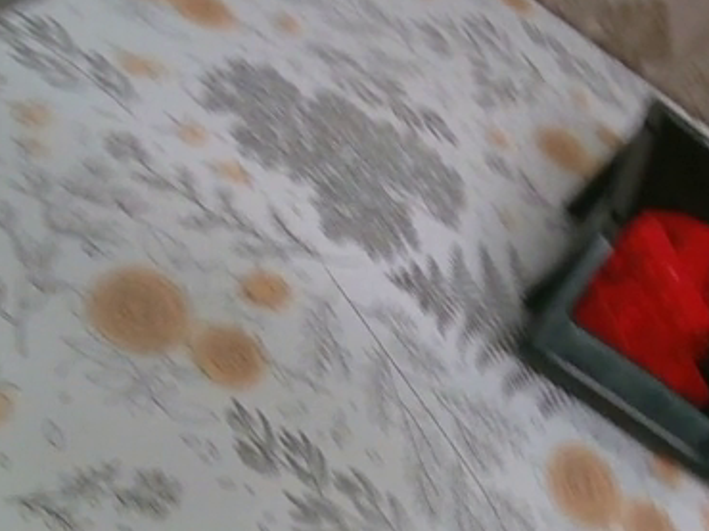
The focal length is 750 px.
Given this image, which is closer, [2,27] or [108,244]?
[108,244]

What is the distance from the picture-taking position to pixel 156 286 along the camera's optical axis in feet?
1.06

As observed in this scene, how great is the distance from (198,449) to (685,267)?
259 millimetres

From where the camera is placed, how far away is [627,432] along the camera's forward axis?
34.7 cm

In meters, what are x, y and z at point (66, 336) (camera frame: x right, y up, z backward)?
(-0.109, -0.027, -0.296)

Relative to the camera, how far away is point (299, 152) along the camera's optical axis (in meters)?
0.40

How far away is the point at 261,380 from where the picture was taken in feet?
1.03

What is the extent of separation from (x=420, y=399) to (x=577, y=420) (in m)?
0.09

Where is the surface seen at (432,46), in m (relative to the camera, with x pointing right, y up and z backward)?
(0.053, 0.146, -0.503)

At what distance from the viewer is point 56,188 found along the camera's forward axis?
33.2 centimetres

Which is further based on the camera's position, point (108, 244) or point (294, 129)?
point (294, 129)

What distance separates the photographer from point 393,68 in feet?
1.55

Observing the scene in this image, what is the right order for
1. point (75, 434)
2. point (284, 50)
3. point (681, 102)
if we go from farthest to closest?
point (681, 102) → point (284, 50) → point (75, 434)

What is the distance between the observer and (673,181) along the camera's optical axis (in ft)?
1.42

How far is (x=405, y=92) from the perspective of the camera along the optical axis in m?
0.46

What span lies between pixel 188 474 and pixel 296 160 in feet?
0.58

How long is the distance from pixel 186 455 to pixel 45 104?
0.584 feet

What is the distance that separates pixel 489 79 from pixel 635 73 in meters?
0.17

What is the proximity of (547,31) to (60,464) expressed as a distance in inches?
18.63

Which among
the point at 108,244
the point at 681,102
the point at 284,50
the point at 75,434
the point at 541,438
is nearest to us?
the point at 75,434

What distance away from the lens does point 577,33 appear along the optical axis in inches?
23.48

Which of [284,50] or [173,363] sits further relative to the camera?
[284,50]

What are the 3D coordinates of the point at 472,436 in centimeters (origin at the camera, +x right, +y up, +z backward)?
(5.4, -7.8, -33.7)
